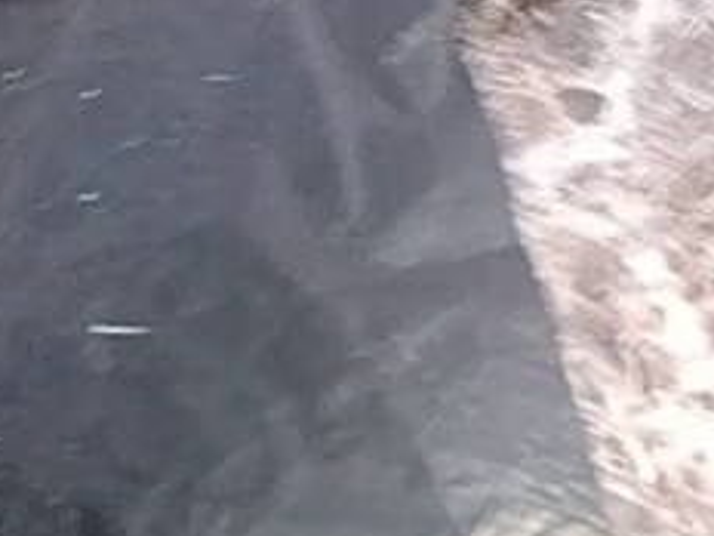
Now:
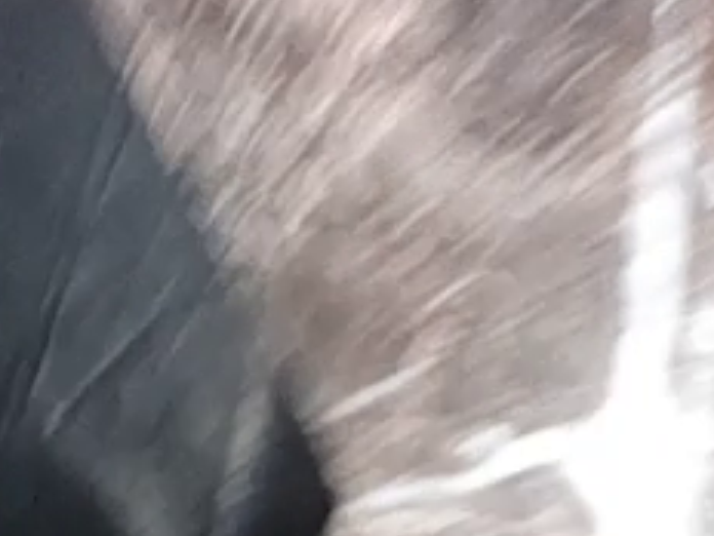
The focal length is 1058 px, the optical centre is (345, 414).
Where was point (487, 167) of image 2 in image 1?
out of view
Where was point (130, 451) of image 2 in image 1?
out of view
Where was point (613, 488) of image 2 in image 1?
out of view
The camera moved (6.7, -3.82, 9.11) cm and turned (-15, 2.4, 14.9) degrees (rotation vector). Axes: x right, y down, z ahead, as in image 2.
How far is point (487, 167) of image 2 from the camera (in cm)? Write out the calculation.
Same point in image 1: out of view, so can't triangulate
Depth by eye ≈ 17.8 cm
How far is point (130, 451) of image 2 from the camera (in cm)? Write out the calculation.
Same point in image 1: out of view, so can't triangulate
Depth by eye ≈ 16.5 cm
